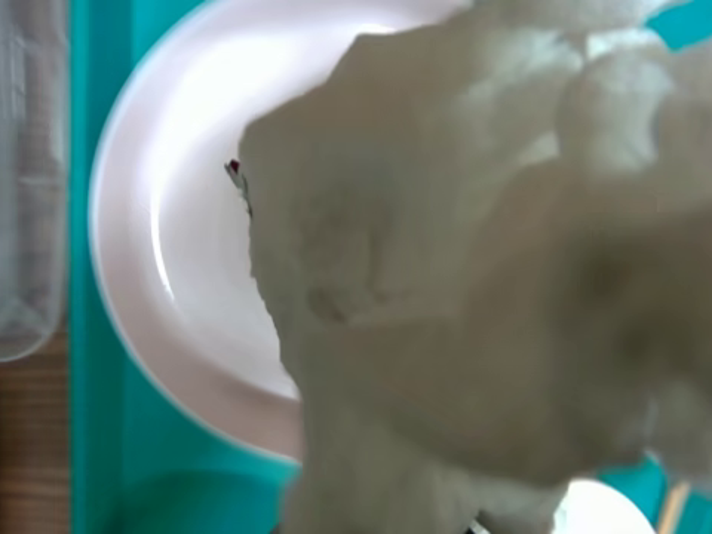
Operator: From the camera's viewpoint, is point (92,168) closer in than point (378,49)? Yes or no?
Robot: no
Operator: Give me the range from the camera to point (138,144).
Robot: Estimated at 177 mm.
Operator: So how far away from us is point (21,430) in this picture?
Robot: It's 214 mm away.
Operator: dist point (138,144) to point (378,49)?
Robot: 125 mm or so.
